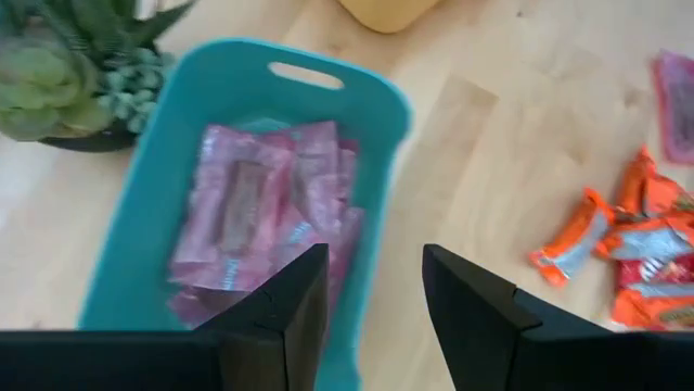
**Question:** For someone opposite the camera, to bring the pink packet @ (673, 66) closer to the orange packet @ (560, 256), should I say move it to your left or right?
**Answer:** Right.

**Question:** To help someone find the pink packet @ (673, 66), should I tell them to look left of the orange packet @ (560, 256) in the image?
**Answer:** No.

